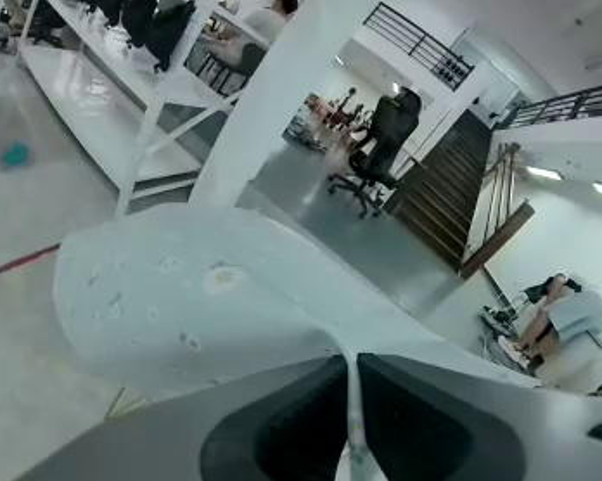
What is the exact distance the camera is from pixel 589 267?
2.19 m

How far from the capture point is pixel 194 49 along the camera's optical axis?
2.14 m

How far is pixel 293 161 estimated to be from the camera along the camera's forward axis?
8.192ft

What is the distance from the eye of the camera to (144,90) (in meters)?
0.94

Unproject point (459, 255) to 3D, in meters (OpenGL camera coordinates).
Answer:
(2.094, -0.211, -3.092)

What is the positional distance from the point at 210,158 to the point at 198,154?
0.33 meters

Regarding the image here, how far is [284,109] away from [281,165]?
0.93 meters

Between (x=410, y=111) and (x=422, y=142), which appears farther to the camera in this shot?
(x=422, y=142)

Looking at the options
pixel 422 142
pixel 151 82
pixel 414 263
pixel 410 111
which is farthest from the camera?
pixel 422 142

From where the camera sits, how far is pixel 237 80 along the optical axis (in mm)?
2546

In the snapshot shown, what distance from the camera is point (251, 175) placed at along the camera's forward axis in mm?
1576

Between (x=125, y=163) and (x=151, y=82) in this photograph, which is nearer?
(x=151, y=82)

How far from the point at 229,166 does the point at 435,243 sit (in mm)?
2745

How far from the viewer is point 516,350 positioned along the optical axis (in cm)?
191.8

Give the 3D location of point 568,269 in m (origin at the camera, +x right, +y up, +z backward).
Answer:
(3.667, -0.443, -2.514)

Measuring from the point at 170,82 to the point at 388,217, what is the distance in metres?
2.61

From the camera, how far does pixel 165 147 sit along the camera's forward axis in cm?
154.7
